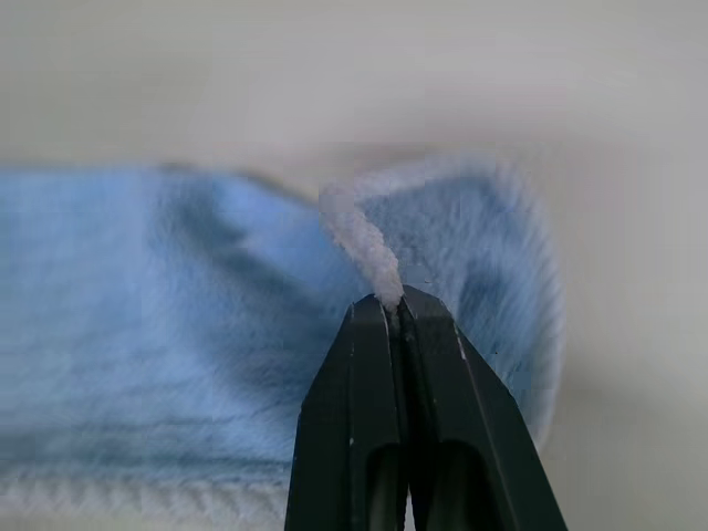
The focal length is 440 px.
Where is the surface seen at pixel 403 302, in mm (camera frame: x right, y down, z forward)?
(10, 7, 82)

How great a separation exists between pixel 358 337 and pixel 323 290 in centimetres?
3.9

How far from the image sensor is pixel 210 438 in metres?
0.100

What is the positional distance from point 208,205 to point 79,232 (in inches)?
2.21

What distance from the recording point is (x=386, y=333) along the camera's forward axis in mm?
74

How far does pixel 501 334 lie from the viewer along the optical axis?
0.106m

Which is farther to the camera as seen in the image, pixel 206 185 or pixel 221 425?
pixel 206 185

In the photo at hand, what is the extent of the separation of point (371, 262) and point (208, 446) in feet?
0.184

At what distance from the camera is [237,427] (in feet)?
0.321

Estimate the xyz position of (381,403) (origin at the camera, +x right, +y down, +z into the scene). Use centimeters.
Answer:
(0.5, 2.0, 6.2)

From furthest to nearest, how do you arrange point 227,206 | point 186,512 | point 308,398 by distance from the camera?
1. point 227,206
2. point 186,512
3. point 308,398

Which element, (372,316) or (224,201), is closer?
(372,316)

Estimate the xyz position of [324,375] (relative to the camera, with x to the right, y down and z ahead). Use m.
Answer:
(-0.004, 0.017, 0.068)

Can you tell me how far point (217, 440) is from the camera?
99 millimetres

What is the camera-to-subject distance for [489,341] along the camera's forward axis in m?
0.106

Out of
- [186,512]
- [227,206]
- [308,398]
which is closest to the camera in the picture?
[308,398]

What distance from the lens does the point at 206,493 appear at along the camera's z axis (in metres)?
0.095

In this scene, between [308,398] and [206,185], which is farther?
[206,185]

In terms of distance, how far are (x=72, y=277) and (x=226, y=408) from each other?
84 millimetres

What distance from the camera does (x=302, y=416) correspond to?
63mm

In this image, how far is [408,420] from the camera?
0.068 metres

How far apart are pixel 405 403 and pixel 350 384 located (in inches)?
0.43
